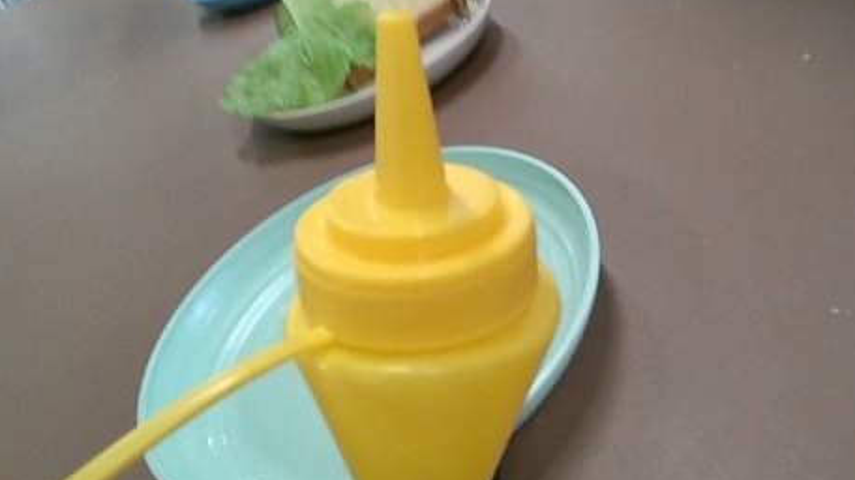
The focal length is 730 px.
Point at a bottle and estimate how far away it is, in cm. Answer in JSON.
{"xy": [428, 285], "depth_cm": 9.7}
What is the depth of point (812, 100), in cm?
34.3
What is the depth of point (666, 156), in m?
0.346
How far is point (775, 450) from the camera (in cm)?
21.7
